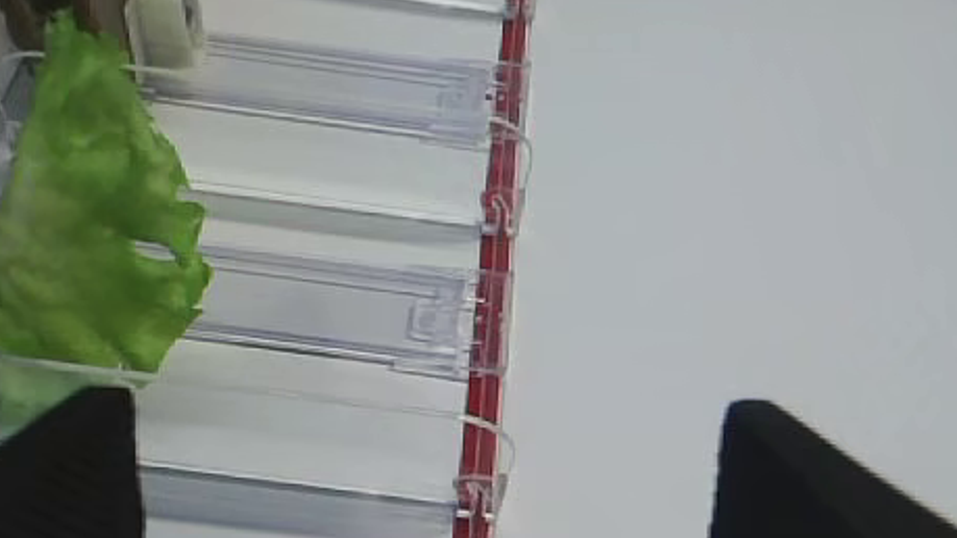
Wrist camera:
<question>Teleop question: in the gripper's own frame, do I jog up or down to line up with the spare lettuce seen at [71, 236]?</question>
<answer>Down.</answer>
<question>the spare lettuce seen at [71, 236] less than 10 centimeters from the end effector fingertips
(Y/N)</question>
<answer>N.</answer>
